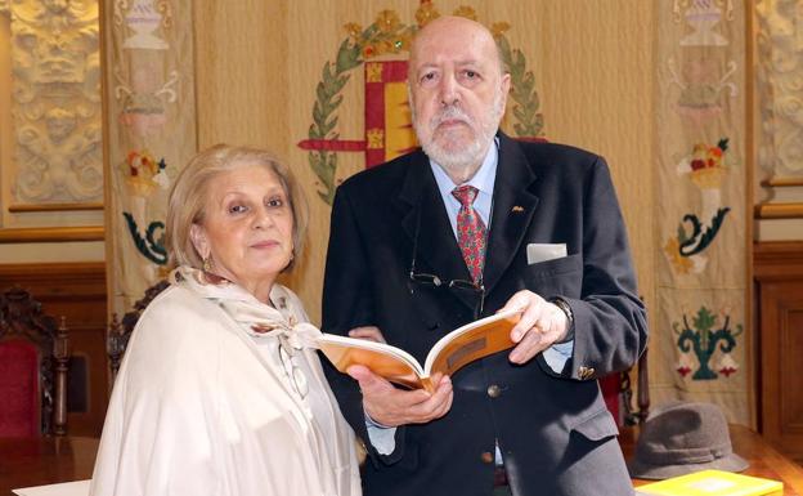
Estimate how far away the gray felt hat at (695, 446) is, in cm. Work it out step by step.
Edge pixels: (630, 474), (748, 463)
Physical size ≈ 31.3 cm
Apparent size = sqrt((748 - 630)^2 + (474 - 463)^2) = 119 px
Focal length ≈ 1140 px
Distance = focal length * physical size / apparent size = 1140 * 31.3 / 119 = 299.8 cm
